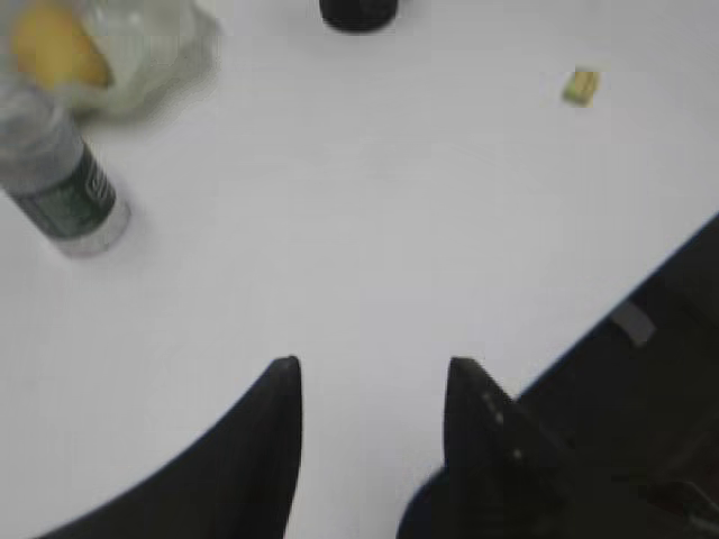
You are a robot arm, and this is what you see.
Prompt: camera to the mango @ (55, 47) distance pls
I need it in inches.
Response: The camera is 18.5in from the mango @ (55, 47).

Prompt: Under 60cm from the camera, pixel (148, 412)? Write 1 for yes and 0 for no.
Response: 1

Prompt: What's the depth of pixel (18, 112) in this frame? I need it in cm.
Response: 32.7cm or so.

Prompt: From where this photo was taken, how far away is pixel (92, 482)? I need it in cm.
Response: Its depth is about 33.0cm.

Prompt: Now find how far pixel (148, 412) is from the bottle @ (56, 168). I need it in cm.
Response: About 16.3cm apart.

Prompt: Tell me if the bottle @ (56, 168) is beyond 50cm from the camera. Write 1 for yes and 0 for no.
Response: 0

